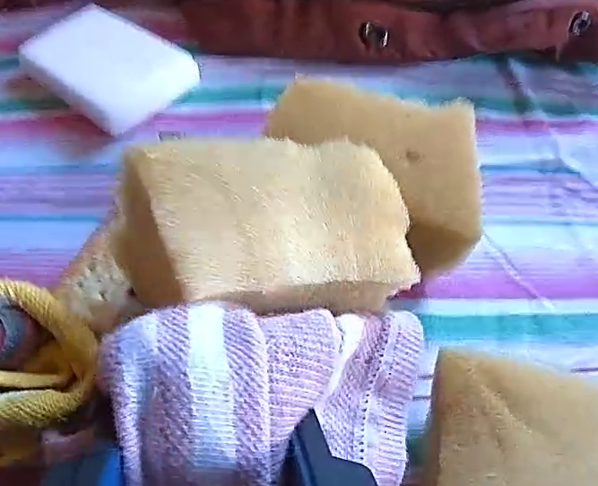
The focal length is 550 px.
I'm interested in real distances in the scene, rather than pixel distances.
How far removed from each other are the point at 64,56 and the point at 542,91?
0.267 meters

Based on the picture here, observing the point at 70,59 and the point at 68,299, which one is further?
the point at 70,59

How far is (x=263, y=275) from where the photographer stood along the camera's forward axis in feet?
0.426

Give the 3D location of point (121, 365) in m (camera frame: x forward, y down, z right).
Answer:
(0.104, 0.024, -0.035)

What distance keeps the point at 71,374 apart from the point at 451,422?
10.3 cm

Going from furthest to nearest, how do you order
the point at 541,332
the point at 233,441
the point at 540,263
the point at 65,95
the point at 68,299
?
the point at 65,95 → the point at 540,263 → the point at 541,332 → the point at 68,299 → the point at 233,441

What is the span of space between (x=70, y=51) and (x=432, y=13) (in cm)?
20.3

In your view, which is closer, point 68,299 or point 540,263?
point 68,299

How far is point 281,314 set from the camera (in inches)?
5.19

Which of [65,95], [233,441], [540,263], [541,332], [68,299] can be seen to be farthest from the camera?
[65,95]

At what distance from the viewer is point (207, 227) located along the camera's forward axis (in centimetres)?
13.0

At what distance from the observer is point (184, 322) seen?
110 millimetres

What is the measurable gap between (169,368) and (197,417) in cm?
1.1

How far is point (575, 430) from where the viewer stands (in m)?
0.138

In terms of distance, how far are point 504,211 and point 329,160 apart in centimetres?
12.0

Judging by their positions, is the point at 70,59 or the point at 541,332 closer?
the point at 541,332

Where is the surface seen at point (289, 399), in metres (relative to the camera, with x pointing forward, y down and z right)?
(0.108, 0.031, -0.002)

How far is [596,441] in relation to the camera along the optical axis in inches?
5.33

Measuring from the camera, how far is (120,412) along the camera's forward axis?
0.102m

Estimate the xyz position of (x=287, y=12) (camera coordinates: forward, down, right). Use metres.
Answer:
(0.286, -0.127, -0.003)

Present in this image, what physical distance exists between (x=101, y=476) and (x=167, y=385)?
0.024 m

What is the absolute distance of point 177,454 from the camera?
9.8 cm

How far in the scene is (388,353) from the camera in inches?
4.99
